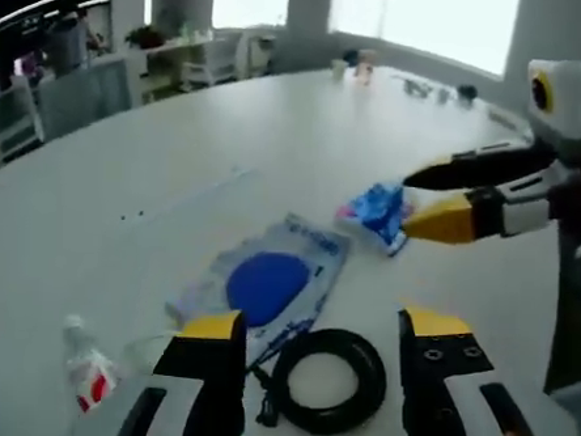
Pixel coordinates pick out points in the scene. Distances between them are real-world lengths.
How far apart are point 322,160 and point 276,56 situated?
301.1 cm

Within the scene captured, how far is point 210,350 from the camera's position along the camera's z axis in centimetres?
7.7

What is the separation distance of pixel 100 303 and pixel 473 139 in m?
1.017

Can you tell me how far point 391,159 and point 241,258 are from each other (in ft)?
1.370

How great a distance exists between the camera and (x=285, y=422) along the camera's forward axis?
0.203 m

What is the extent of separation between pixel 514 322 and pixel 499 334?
3.9cm

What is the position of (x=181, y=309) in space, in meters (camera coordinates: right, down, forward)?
(-0.112, 0.094, 0.257)

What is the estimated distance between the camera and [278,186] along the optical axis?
0.475m

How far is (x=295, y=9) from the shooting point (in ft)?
8.035

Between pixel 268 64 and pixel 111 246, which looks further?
pixel 268 64

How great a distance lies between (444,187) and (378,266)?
0.555ft

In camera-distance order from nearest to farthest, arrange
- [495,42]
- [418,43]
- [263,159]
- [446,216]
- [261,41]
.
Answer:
[446,216] < [263,159] < [495,42] < [418,43] < [261,41]

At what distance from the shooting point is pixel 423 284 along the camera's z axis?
325mm

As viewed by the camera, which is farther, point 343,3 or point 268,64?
point 268,64

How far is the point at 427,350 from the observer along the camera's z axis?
79mm

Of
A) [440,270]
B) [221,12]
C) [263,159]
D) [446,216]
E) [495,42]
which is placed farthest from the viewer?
[221,12]

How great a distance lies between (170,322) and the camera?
27.4 centimetres

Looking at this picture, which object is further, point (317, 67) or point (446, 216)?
point (317, 67)

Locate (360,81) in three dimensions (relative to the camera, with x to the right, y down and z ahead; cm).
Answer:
(31.6, -62.6, 114.3)

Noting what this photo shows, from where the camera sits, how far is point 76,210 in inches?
15.59

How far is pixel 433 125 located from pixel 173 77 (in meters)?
3.952

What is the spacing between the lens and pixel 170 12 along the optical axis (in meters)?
4.183

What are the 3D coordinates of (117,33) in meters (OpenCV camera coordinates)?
(-3.272, -3.203, 3.467)
